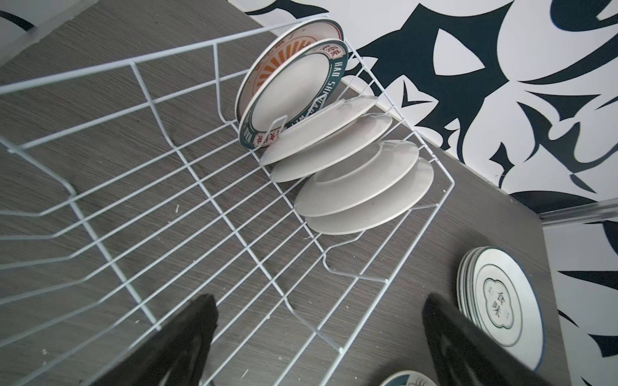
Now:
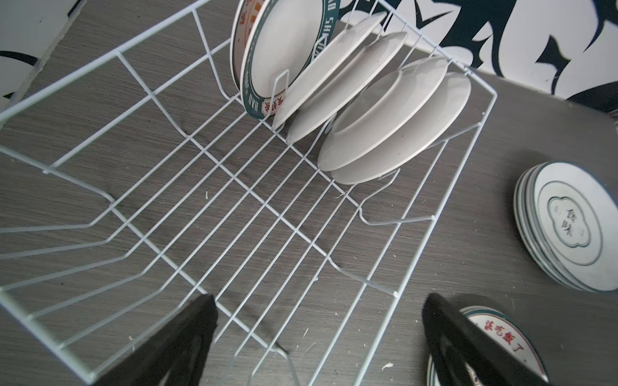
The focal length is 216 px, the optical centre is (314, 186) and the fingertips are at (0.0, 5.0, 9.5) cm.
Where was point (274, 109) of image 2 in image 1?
[266, 142]
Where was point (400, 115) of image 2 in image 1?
[376, 185]
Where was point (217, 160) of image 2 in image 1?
[198, 178]
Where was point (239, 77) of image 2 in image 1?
[242, 111]
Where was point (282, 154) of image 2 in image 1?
[263, 186]
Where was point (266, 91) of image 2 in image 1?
[261, 126]
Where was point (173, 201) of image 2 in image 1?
[140, 207]
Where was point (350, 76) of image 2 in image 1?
[341, 140]
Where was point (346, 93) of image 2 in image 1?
[336, 153]
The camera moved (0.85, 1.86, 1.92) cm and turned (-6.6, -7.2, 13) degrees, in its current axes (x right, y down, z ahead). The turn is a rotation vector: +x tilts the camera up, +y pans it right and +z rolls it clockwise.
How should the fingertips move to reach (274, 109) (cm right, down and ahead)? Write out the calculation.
Match in image 1: (266, 142)
Lens distortion: small, but non-square pixels can throw off triangulation
Depth ≈ 29.7 cm
Right of the camera ≈ -5.5 cm
Down from the camera ≈ -9.9 cm
Offset = (right, down, depth) - fingertips = (-5.5, -9.9, 29.7) - (0.0, 5.0, 9.5) = (-5.5, -14.9, 20.2) cm
Would the fingertips close on that exact spot? no
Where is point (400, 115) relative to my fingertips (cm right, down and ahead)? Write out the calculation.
Match in image 1: (376, 185)
Lens distortion: small, but non-square pixels can throw off triangulation
Depth ≈ 19.0 cm
Right of the camera ≈ 7.5 cm
Down from the camera ≈ -5.8 cm
Offset = (right, down, depth) - fingertips = (7.5, -5.8, 19.0) - (0.0, 5.0, 9.5) = (7.5, -10.8, 9.5) cm
Would the fingertips close on that exact spot? no
